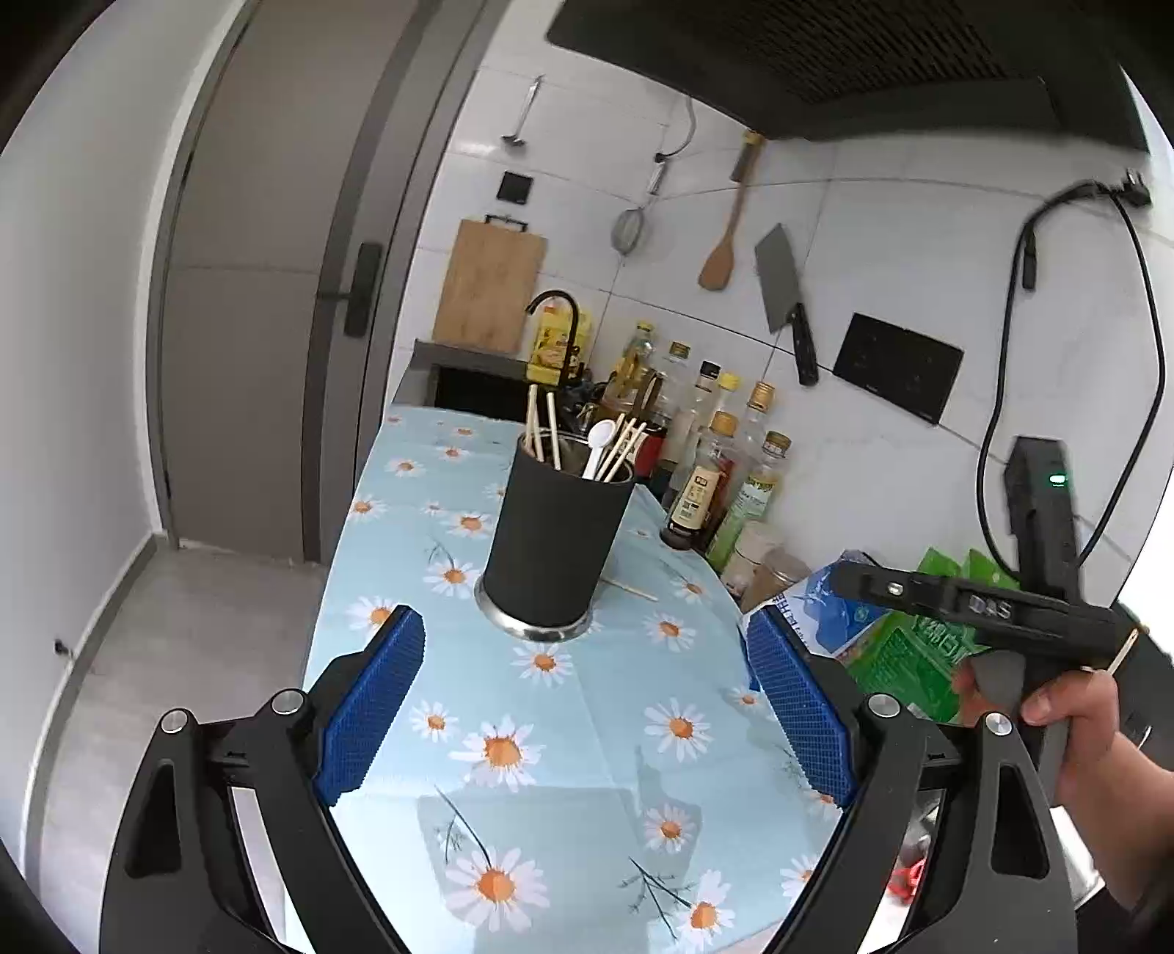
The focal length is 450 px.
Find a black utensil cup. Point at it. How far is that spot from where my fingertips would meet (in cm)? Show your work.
Where the fingertips would meet: at (588, 608), depth: about 13.1 cm
Black utensil cup: at (560, 521), depth: about 35.9 cm
Ahead = object depth - fingertip depth = 35.9 - 13.1 = 22.8 cm
Right of the fingertips: about -2.3 cm
Down from the fingertips: about -1.0 cm
Straight-line distance = sqrt(ahead^2 + right^2 + down^2) = sqrt(22.8^2 + (-2.3)^2 + (-1.0)^2) = 22.9 cm
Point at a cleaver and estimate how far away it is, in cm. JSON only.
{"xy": [772, 253], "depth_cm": 62.2}
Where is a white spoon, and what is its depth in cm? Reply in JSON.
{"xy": [601, 432], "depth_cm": 42.5}
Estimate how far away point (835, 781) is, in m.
0.06
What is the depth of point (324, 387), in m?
1.21
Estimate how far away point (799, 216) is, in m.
0.58
